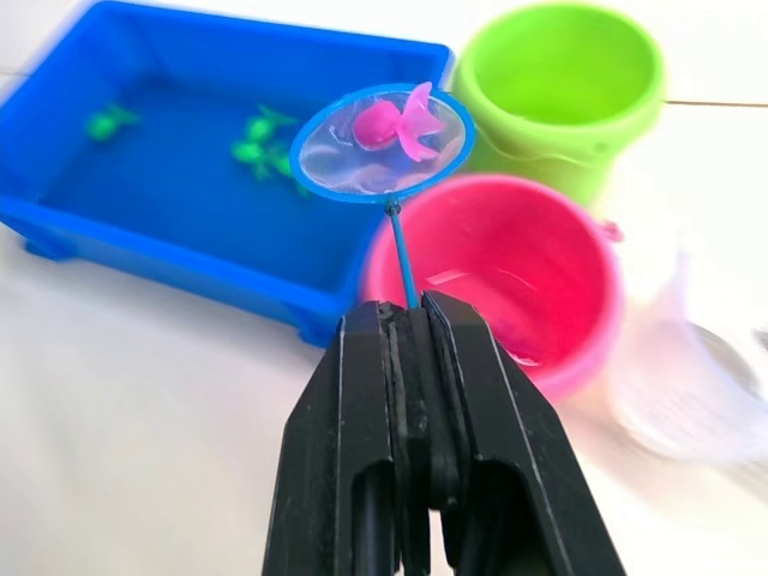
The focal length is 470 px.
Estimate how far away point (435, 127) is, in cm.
19.1
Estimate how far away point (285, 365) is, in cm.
28.7
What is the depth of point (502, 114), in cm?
24.1
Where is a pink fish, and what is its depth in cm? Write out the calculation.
Pixel: (379, 123)
Edges: (357, 141), (437, 117)
Apparent size = √((437 - 357)² + (141 - 117)²) = 84 px
True size ≈ 3.4 cm
Depth = focal length · true size / apparent size = 470 · 3.4 / 84 = 19.0 cm
